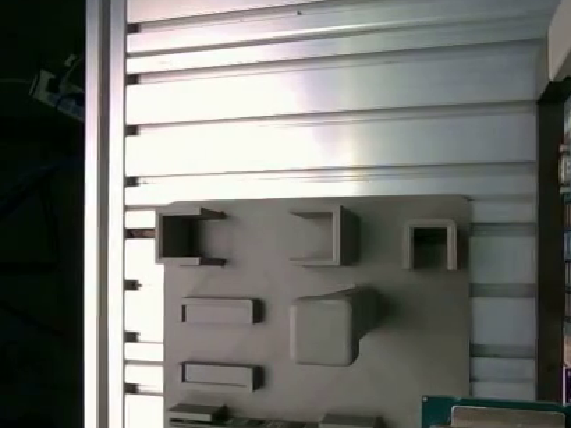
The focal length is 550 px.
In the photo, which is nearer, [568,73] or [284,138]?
[568,73]

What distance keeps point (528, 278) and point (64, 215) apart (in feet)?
3.935

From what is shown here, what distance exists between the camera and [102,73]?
443 millimetres

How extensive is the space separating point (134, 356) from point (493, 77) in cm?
32.2

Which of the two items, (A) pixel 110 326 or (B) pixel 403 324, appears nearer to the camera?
(B) pixel 403 324

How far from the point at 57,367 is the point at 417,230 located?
1.216m

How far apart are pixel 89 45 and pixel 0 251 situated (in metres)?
1.108

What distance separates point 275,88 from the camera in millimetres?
403

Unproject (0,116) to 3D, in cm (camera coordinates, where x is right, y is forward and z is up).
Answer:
(-69.2, 138.2, 23.5)

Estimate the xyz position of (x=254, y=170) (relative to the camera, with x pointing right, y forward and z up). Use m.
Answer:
(-0.022, 0.402, 0.030)

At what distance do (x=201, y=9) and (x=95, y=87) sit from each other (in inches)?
3.99

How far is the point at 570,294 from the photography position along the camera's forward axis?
1.000ft

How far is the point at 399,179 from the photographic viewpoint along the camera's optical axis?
14.62 inches

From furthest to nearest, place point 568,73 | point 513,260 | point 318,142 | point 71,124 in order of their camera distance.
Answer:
point 71,124, point 318,142, point 513,260, point 568,73

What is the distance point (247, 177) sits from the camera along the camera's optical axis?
40.5cm

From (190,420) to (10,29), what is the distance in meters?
1.320

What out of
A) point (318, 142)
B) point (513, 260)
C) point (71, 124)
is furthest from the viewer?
point (71, 124)

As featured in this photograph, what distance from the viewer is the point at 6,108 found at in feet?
4.528

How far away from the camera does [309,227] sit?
1.247ft

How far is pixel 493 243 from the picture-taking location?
0.350 metres

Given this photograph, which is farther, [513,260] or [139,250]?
[139,250]

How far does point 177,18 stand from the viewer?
43.1cm

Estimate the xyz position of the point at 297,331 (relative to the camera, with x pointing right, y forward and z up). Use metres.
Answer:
(0.005, 0.239, -0.051)
